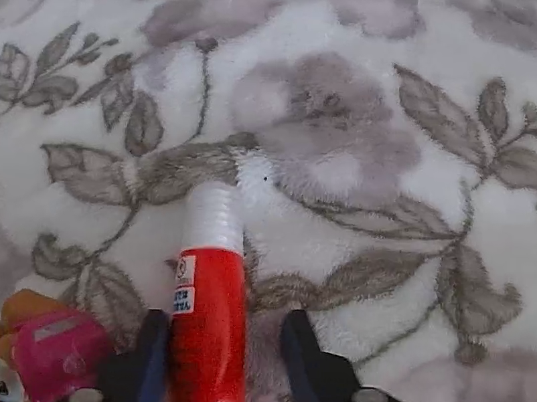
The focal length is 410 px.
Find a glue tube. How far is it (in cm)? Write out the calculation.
Pixel: (208, 295)
Edges: (173, 306), (245, 306)
Apparent size = 245 - 173 = 72 px
Physical size: about 2.0 cm
Distance = focal length * physical size / apparent size = 410 * 2.0 / 72 = 11.4 cm
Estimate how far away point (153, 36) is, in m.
0.179
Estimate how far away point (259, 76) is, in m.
0.160
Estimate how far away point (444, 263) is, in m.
0.122
